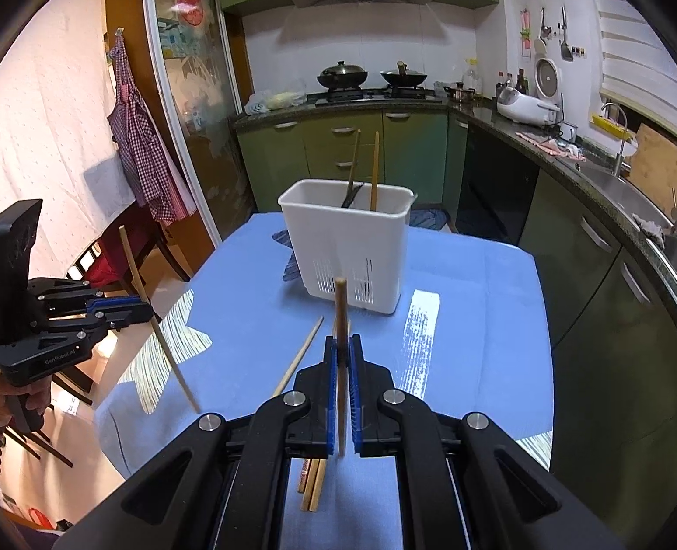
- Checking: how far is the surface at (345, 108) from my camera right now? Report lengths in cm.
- It's about 133.1 centimetres away.
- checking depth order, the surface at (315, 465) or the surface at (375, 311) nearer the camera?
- I'd say the surface at (315, 465).
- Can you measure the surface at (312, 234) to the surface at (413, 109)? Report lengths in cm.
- Roughly 144.5 centimetres.
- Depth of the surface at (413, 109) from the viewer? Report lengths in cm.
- Somewhere near 131.9 centimetres.
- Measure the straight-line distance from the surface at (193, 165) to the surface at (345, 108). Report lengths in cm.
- Somewhere around 88.4 centimetres.
